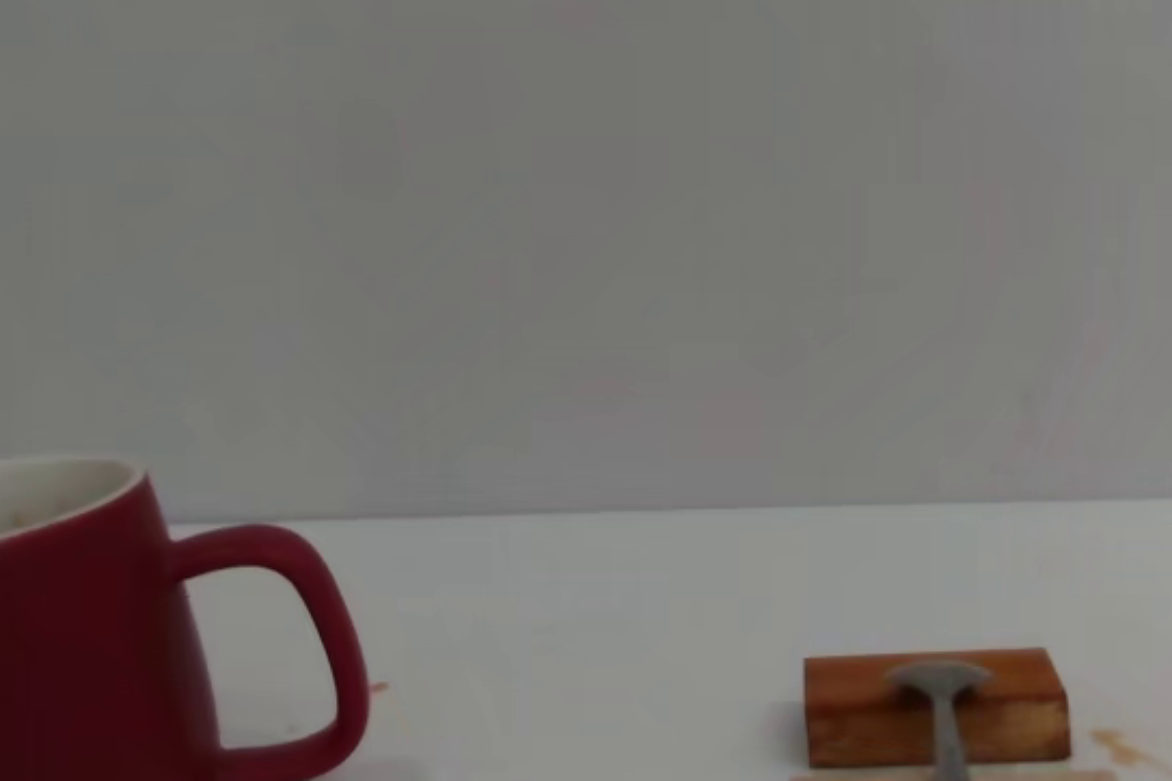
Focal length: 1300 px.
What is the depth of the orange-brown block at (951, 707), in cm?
30.4
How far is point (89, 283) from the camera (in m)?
0.530
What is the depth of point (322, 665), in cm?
40.4
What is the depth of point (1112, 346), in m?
0.489
